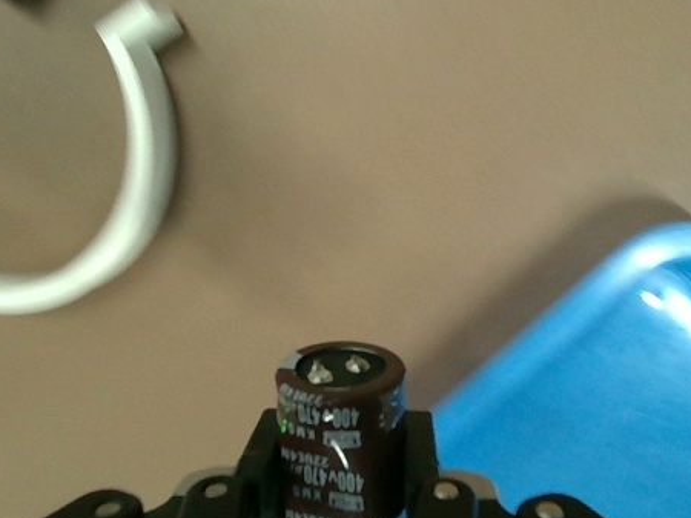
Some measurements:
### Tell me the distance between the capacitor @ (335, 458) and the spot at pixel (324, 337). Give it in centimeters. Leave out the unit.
16.4

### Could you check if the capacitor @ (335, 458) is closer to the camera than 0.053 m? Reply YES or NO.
NO

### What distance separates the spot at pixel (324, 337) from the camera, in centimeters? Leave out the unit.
29.4

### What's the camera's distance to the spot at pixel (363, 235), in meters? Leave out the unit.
0.280

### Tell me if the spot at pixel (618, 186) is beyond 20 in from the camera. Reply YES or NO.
NO

